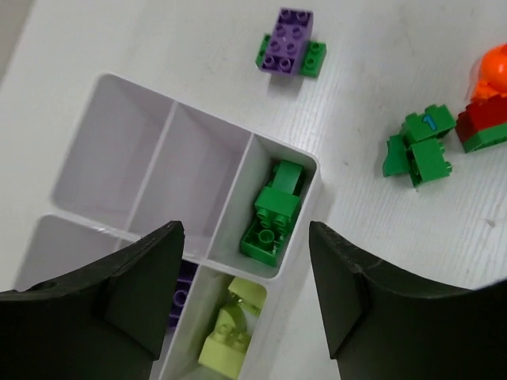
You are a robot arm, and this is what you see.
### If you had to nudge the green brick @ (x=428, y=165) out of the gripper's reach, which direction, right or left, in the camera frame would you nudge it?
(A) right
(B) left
A

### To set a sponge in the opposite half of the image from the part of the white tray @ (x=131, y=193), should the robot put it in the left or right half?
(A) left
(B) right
B

